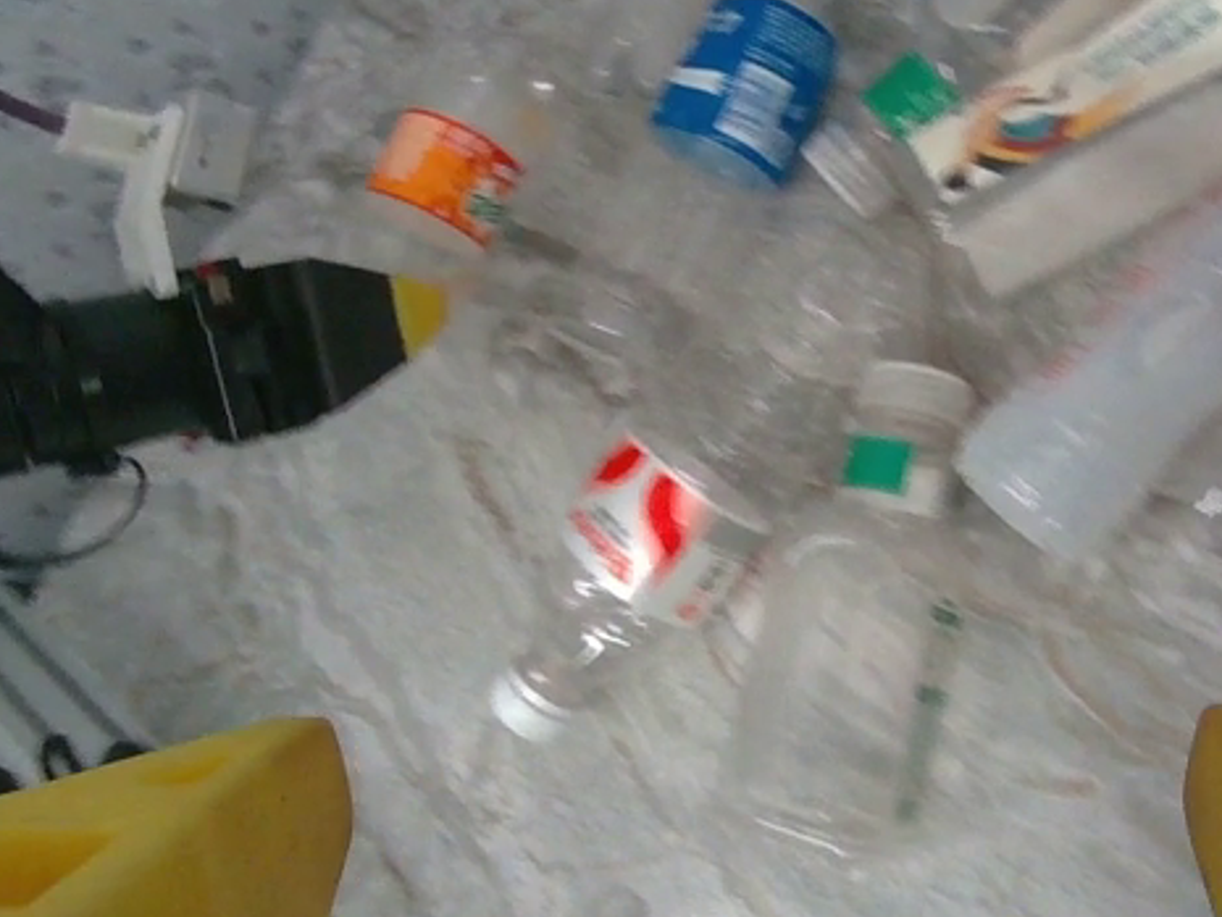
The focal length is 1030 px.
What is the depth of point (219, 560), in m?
0.58
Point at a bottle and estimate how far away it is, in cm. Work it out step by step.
Location: (844, 687)
Edge pixels: (761, 588), (960, 623)
Span in the image = √((960 − 761)² + (623 − 588)²) = 202 px
Real span ≈ 6.8 cm
Distance = focal length × real span / span in the image = 1030 × 6.8 / 202 = 34.7 cm
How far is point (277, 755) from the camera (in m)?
0.08
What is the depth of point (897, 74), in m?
0.40
